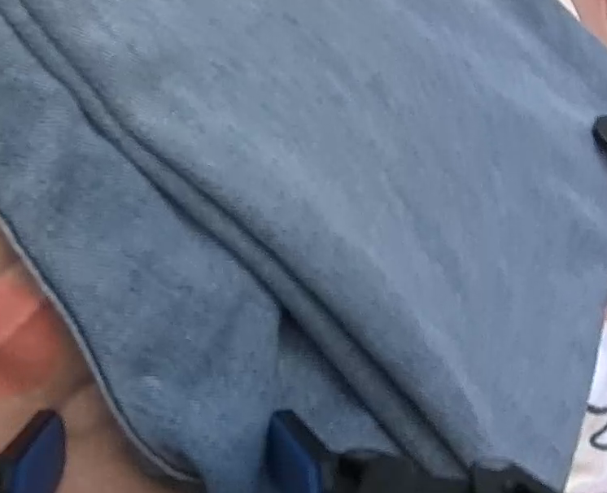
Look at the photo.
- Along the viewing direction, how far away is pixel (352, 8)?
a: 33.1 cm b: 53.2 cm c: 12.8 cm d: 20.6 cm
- d
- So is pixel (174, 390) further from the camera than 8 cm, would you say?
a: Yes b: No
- a
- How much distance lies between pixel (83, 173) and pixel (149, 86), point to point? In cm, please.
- 2.6 cm
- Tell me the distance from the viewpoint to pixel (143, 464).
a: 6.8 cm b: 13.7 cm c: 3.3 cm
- b
